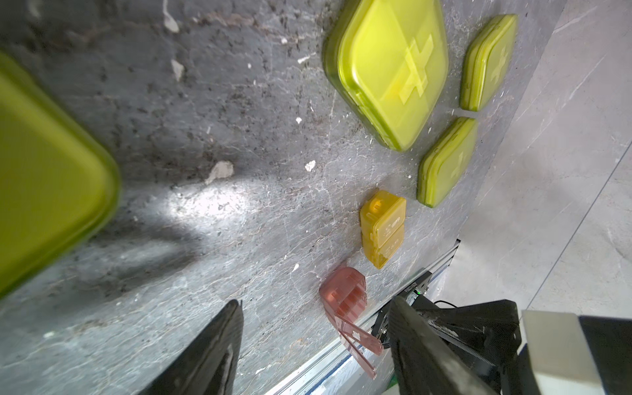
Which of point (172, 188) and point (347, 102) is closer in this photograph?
point (172, 188)

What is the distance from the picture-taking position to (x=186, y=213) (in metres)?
0.092

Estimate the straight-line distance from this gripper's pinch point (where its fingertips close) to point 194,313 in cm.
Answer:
6.5

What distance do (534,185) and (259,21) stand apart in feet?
2.204

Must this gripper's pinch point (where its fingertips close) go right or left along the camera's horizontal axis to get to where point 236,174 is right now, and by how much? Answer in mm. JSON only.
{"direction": "left", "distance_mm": 36}

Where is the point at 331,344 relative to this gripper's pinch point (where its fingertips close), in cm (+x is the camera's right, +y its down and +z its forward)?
(2.0, 12.0, 16.3)

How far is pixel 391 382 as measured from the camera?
66.2cm

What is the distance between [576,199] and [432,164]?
488mm

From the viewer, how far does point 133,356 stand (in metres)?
0.100

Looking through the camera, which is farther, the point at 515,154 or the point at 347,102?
the point at 515,154

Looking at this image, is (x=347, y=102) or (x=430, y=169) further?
(x=430, y=169)

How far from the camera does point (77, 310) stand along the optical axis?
0.260ft

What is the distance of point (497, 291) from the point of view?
22.24 inches

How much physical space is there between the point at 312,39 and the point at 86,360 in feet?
0.515

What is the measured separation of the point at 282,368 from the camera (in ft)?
0.652

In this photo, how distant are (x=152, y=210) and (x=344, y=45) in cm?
10.1

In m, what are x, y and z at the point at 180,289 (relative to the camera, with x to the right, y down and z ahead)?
(-0.063, 0.044, 0.104)

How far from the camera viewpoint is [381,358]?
0.456m

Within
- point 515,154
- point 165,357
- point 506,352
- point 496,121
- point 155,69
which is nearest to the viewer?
point 155,69

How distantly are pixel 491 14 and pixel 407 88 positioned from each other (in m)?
0.189

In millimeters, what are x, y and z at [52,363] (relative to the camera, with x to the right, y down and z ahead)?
(-96, 60, 81)

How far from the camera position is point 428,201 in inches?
9.90

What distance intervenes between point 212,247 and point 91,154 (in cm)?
6.2

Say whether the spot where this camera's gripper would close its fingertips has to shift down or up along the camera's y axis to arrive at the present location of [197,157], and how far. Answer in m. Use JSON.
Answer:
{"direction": "up", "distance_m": 0.062}

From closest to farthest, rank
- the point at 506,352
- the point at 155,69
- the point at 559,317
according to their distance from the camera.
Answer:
the point at 155,69
the point at 559,317
the point at 506,352

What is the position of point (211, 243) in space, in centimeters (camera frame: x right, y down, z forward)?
(-4.9, 2.4, 10.5)

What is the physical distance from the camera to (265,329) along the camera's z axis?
16.0 cm
